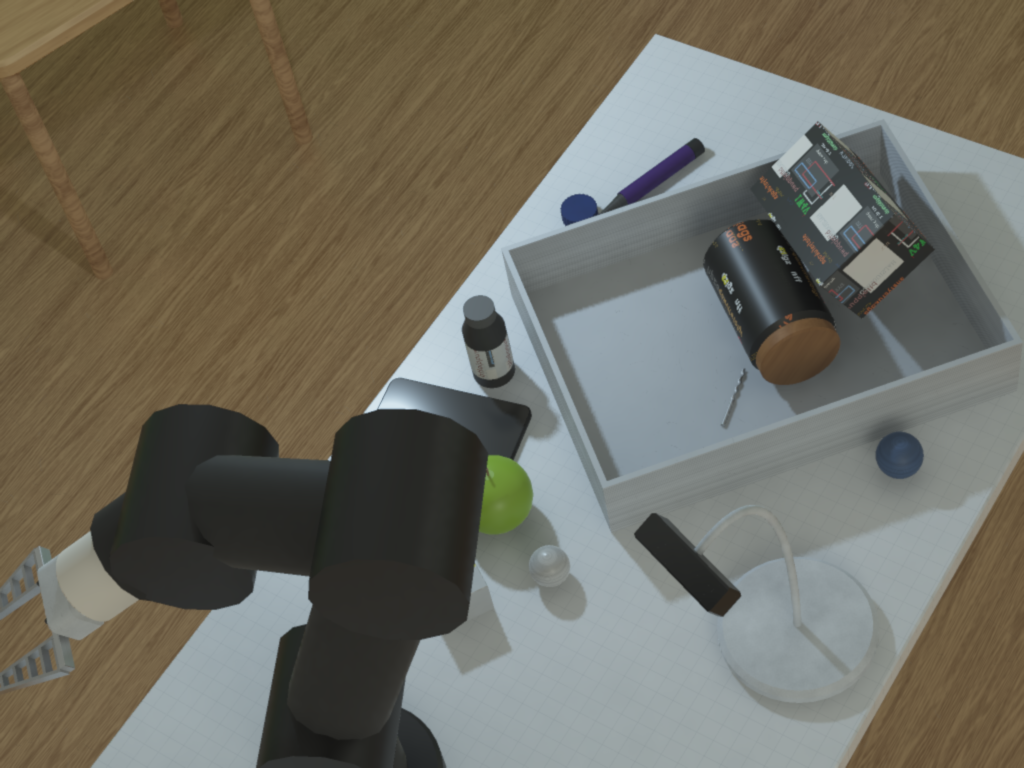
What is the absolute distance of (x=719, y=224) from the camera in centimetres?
197.5

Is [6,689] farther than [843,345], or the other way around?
[843,345]

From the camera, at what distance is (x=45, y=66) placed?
327.4 centimetres

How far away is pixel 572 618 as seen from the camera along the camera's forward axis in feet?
5.724

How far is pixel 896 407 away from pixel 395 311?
120.9 cm

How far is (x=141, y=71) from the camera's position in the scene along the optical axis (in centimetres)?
323.5

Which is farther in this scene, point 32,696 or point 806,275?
point 32,696

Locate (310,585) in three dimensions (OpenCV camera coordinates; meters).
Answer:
(-0.130, 0.130, 1.266)

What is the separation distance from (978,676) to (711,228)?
762mm

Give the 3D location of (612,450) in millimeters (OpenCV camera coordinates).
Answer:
(94, 62, 1840)

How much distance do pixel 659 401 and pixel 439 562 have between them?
656 mm

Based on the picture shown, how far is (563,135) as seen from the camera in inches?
118.97

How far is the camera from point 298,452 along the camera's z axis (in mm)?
2739

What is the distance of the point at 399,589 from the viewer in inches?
49.55

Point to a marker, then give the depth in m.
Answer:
[657,175], 2.014 m

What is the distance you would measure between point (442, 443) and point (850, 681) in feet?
1.771

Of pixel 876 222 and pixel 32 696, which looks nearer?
pixel 876 222

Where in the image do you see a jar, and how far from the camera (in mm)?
(771,302), 1809 mm

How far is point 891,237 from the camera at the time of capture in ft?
5.814
